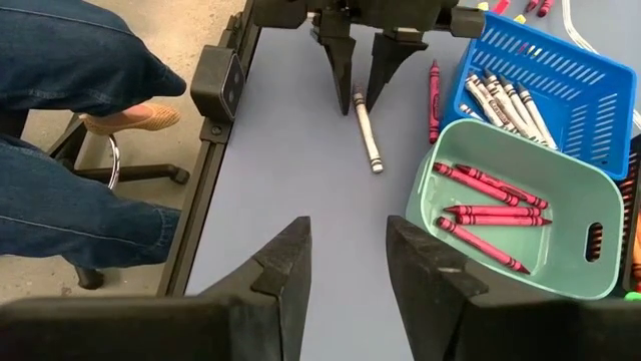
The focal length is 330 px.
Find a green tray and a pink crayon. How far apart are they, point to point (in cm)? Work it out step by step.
Green tray: pixel (562, 179), depth ≈ 27.7 cm
Pink crayon: pixel (446, 225), depth ≈ 28.2 cm
Offset across the image ≈ 10.5 cm
Depth offset = 28.2 − 27.7 = 0.5 cm
Total distance = √(offset across the image² + depth offset²) = √(10.5² + 0.5²) = 10.5 cm
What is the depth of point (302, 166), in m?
0.294
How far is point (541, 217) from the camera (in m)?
0.300
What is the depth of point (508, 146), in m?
0.267
